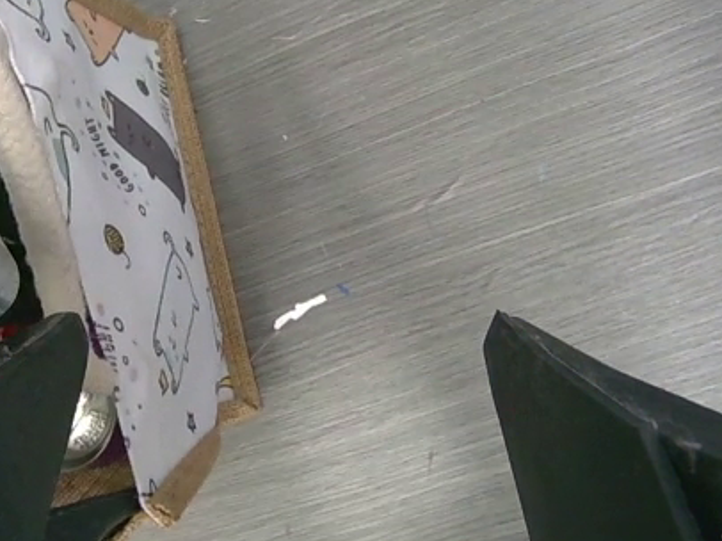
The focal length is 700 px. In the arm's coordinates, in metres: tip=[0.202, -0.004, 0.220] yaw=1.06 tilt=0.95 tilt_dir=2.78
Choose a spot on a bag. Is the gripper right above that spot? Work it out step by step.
Bag: at (200, 191)
Spot straight below the gripper: (375, 303)
Error right in the picture ≈ -0.092 m
Error up in the picture ≈ 0.060 m
Picture right, in the arm's axes = (cos(yaw), sin(yaw)) = (cos(1.06), sin(1.06)) = (0.489, 0.872)
Picture up, in the arm's axes = (-sin(yaw), cos(yaw)) = (-0.872, 0.489)
Move = error right · picture right + error up · picture up = -0.092 · (0.489, 0.872) + 0.060 · (-0.872, 0.489) = (-0.097, -0.051) m
Target = tip + move = (0.202, -0.004) + (-0.097, -0.051) = (0.105, -0.055) m
Distance to move = √((-0.097)² + (-0.051)²) = 0.110 m
Lined up (within 0.02 m)? 0.110 ≥ 0.02, so no
